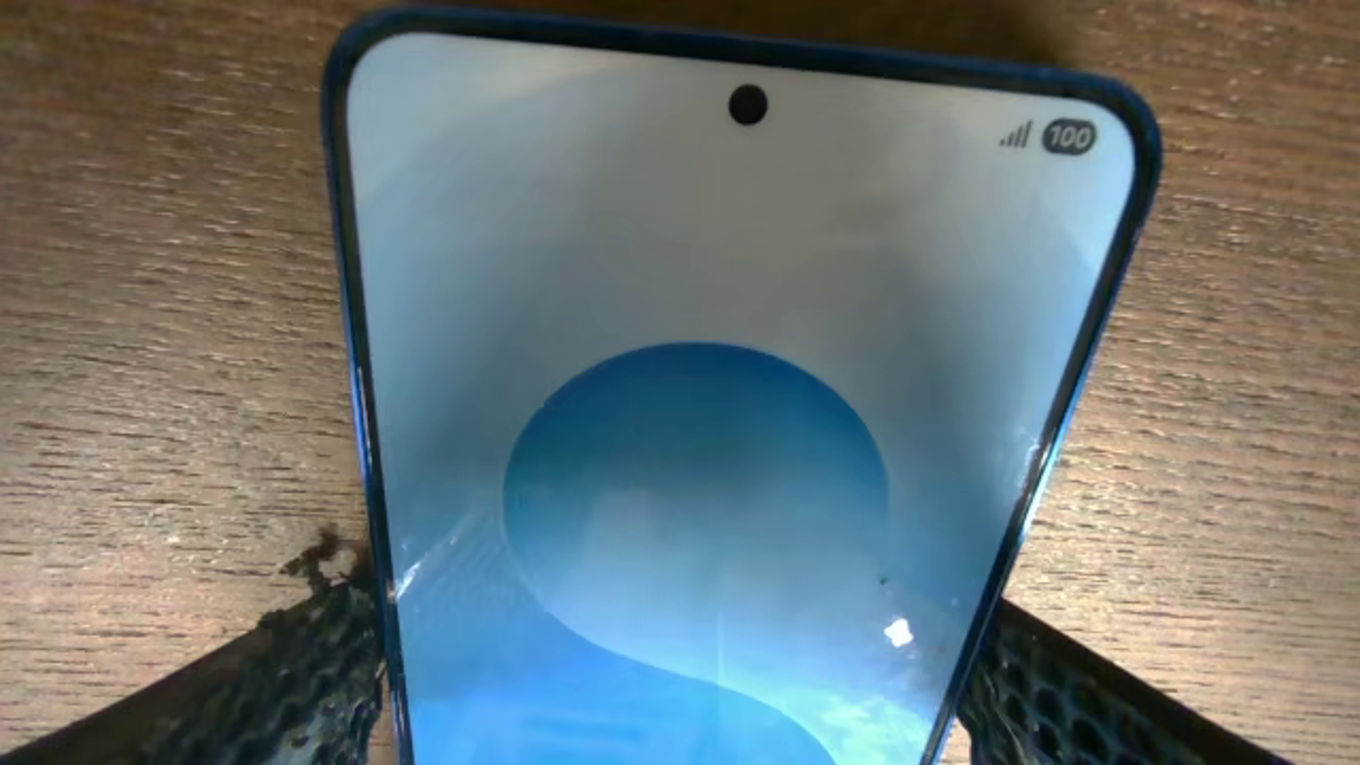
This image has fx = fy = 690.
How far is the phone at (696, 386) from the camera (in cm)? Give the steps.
Physical span ≈ 7.7 cm
Edges: (353, 386), (1078, 386)
Span in pixels = 1078 - 353 = 725 px
Distance = focal length · physical span / span in pixels = 690 · 7.7 / 725 = 7.3 cm
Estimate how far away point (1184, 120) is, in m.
0.071
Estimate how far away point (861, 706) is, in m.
0.092
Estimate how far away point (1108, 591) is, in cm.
9.7
